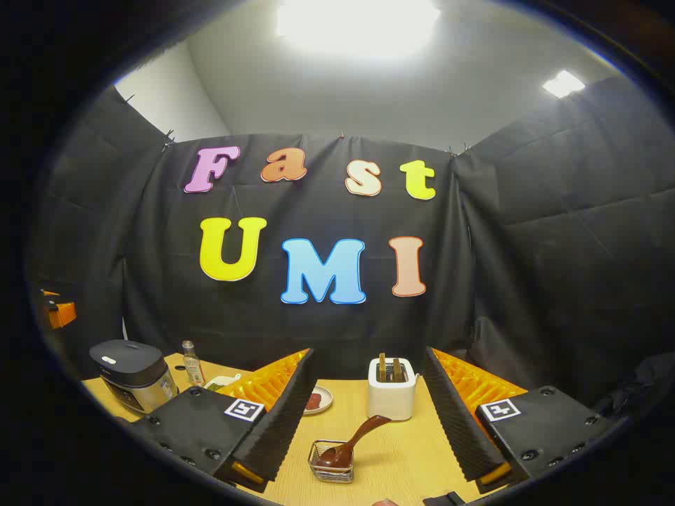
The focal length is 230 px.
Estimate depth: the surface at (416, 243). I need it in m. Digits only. 1.086
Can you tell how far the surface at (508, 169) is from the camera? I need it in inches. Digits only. 30.1
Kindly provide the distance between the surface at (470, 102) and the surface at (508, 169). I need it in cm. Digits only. 194.0
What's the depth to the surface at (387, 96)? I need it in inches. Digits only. 78.7
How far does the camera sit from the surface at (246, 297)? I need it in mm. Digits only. 947
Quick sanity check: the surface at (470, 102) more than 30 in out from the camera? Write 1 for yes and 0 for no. 1
